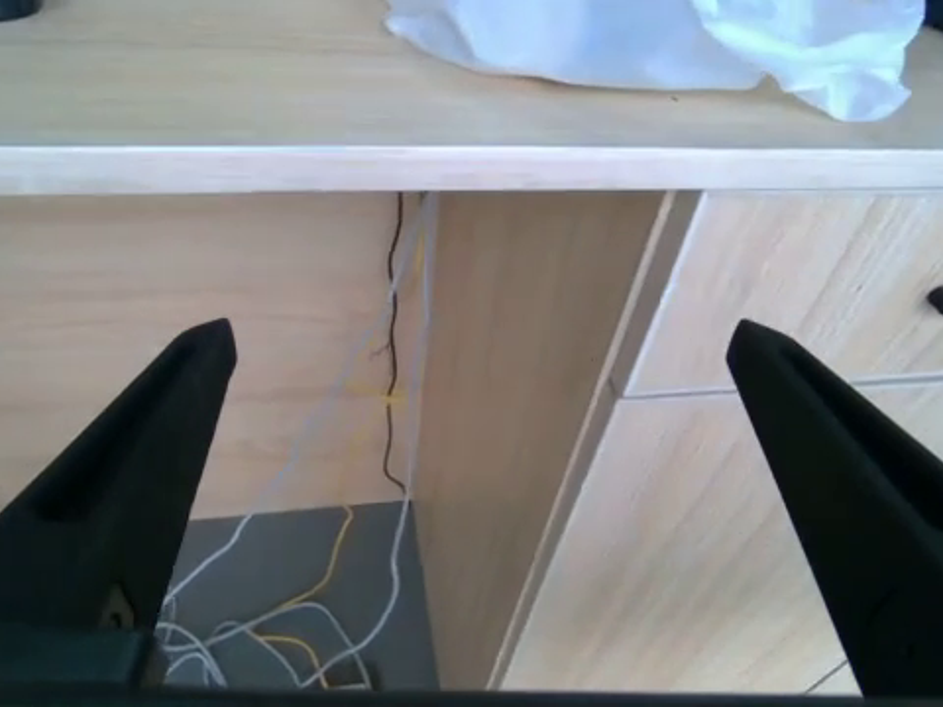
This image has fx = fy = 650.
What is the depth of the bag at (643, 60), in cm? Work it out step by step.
Physical size: about 22.2 cm
Opposite edges: (446, 60), (902, 60)
Size in the image = 902 - 446 = 456 px
Depth = focal length * physical size / size in the image = 650 * 22.2 / 456 = 31.6 cm
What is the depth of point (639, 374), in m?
0.349
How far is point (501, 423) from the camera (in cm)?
59.4
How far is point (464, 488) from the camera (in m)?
0.770
